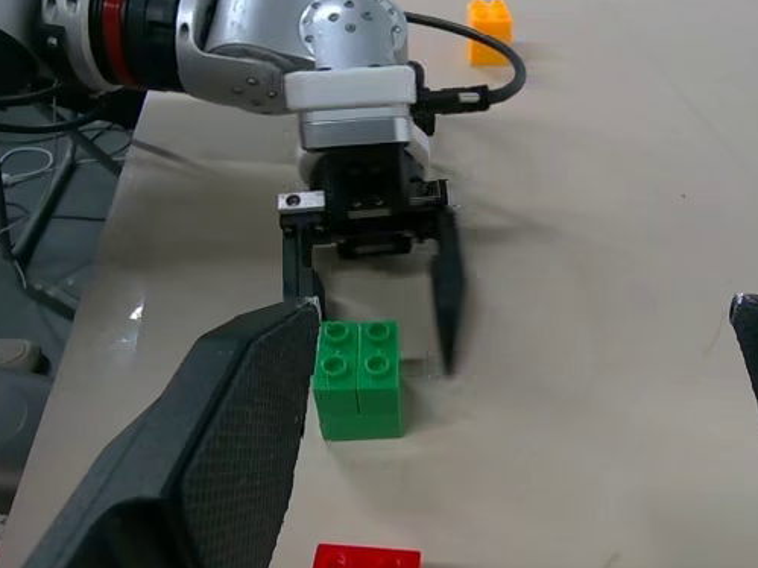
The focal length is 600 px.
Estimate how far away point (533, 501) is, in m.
0.228
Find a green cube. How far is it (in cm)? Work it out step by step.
Position in the image: (377, 381)
Edge pixels: (379, 322), (379, 415)
Size in the image = 415 − 322 = 93 px
Real size ≈ 3.6 cm
Distance = focal length × real size ÷ size in the image = 600 × 3.6 ÷ 93 = 23.2 cm
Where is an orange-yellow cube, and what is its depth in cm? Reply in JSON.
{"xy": [488, 18], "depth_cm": 44.9}
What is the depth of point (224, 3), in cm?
29.1
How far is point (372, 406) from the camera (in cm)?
22.9
